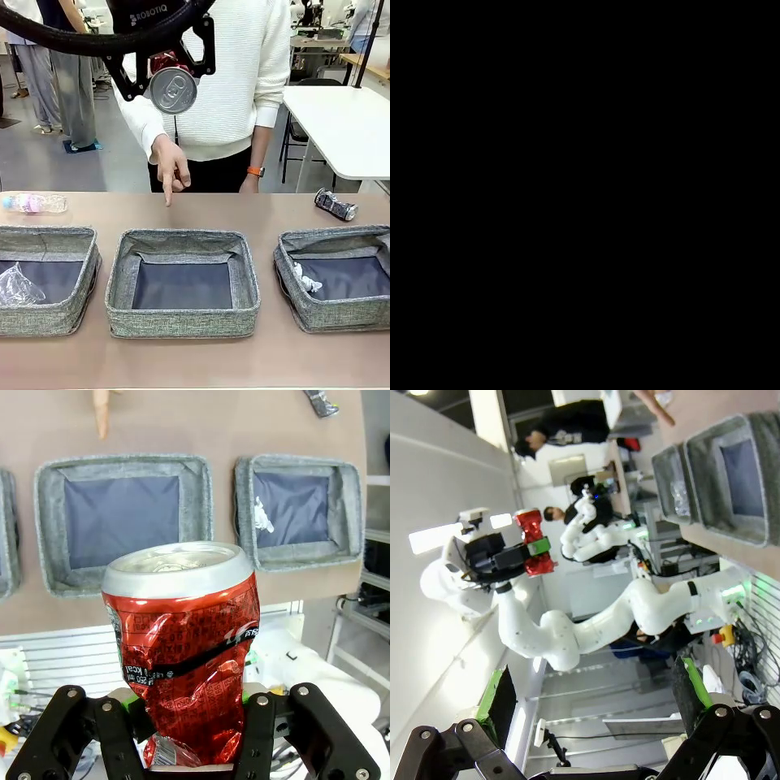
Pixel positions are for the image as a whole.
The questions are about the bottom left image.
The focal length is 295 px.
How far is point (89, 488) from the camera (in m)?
0.482
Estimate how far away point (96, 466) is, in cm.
46.4
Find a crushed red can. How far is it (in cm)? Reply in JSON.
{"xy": [182, 643], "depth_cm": 10.3}
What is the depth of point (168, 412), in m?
0.482
